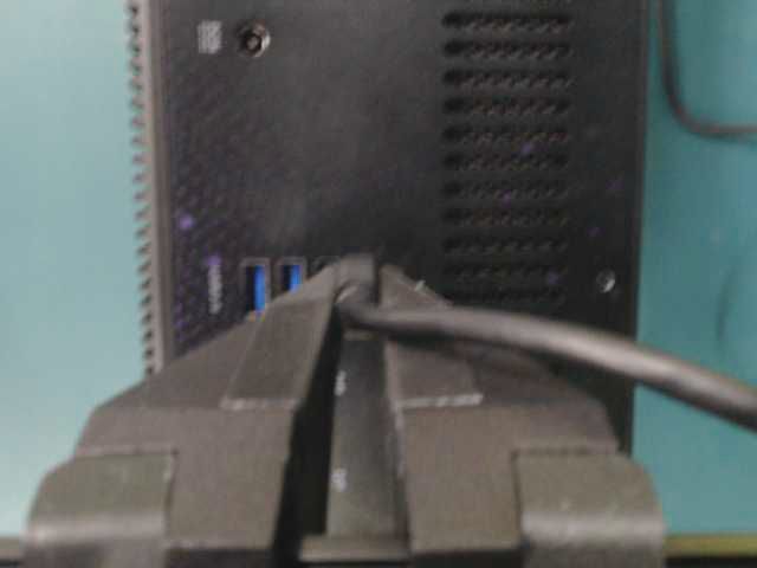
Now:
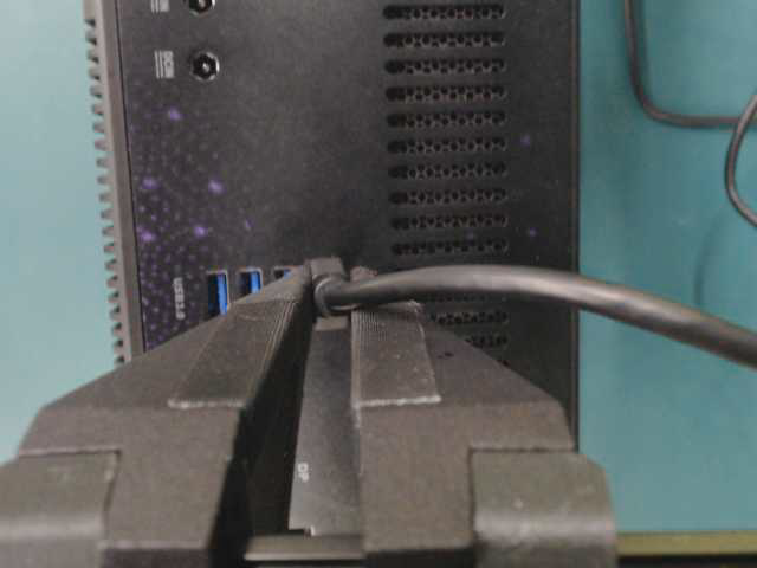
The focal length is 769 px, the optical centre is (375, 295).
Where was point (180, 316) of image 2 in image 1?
[216, 307]
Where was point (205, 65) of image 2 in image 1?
[251, 40]
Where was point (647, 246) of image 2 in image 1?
[678, 259]
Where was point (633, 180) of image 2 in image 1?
[665, 191]
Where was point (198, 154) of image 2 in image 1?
[242, 134]
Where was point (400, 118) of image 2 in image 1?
[457, 103]
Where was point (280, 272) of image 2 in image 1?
[321, 266]
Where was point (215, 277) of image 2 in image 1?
[254, 267]
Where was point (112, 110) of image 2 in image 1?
[153, 84]
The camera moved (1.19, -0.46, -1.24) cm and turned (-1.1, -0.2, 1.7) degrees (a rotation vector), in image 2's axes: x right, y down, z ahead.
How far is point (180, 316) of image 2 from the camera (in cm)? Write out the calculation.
Same point in image 1: (216, 307)
Lens distortion: small
With the camera's turn undone = (216, 307) rotated by (1.1, 0.2, -1.7) degrees = (219, 297)
Disparity in x = 219 − 180 = 39 px
Pixels from centre = 219 − 375 = -156 px
Depth = (focal length × move right − pixels from centre × move ahead) / disparity = (769 × 1.19 − (-156) × (-1.24)) / 39 = (915.11 − 193.44) / 39 = 721.67 / 39 = 18.5 cm
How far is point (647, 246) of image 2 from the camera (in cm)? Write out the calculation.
Same point in image 1: (678, 259)
Lens distortion: small
With the camera's turn undone = (678, 259) rotated by (1.1, 0.2, -1.7) degrees = (680, 235)
Disparity in x = 680 − 647 = 33 px
Pixels from centre = 680 − 375 = 305 px
Depth = (focal length × move right − pixels from centre × move ahead) / disparity = (769 × 1.19 − 305 × (-1.24)) / 33 = (915.11 − (-378.2)) / 33 = 1293.31 / 33 = 39.2 cm
